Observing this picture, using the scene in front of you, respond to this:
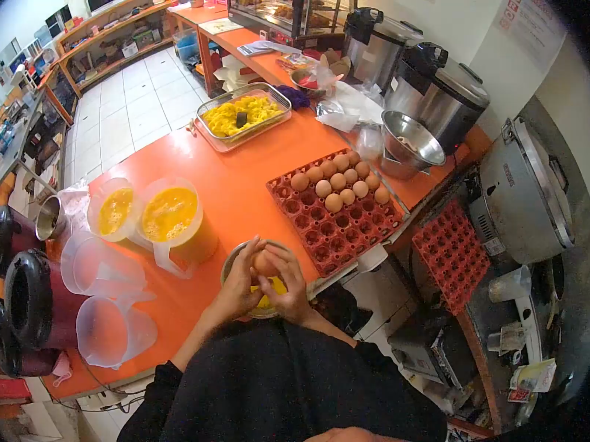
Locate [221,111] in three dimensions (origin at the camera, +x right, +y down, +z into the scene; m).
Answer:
(-0.242, -0.372, 0.676)

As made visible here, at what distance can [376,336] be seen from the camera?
1359 mm

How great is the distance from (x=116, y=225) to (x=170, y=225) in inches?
5.11

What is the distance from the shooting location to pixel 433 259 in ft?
1.894

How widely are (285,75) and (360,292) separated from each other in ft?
4.311

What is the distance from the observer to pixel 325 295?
1299 mm

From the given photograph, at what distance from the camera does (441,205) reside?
702 millimetres

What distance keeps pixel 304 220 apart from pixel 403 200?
1.264 ft

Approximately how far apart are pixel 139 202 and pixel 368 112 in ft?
2.525

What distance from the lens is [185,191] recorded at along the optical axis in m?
0.396

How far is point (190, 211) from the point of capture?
14.99 inches

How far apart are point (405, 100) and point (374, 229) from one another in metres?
0.502

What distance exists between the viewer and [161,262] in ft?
1.048

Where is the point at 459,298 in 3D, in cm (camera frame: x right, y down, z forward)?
(52.6, 24.1, 54.4)

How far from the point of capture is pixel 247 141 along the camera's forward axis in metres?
0.678

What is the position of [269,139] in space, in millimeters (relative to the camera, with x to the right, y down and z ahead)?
(-79, -261, 688)

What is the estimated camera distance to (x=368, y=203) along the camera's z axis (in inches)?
23.51
